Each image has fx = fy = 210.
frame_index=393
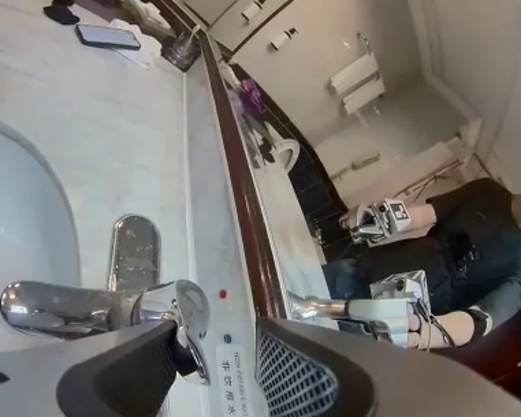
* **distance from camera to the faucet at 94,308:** 4 in
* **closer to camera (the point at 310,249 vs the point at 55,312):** the point at 55,312
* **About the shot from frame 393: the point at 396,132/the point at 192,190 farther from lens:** the point at 396,132
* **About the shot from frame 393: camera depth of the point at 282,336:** 3 in
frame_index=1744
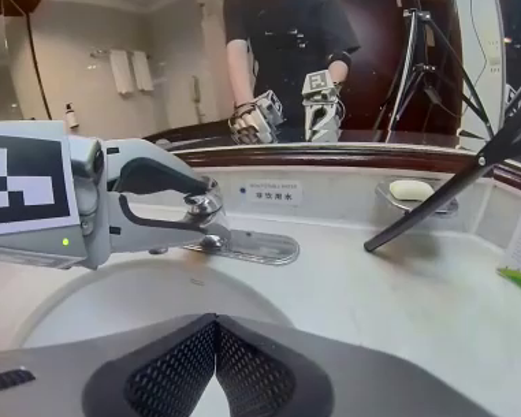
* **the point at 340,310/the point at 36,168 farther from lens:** the point at 340,310
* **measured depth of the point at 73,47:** 33 in
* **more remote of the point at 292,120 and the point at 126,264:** the point at 292,120
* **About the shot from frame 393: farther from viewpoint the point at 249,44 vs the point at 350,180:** the point at 350,180
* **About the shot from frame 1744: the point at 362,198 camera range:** 13 in
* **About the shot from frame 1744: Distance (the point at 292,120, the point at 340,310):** 35 in
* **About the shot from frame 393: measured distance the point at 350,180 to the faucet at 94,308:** 71 in
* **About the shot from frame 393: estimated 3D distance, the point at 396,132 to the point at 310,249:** 55 in
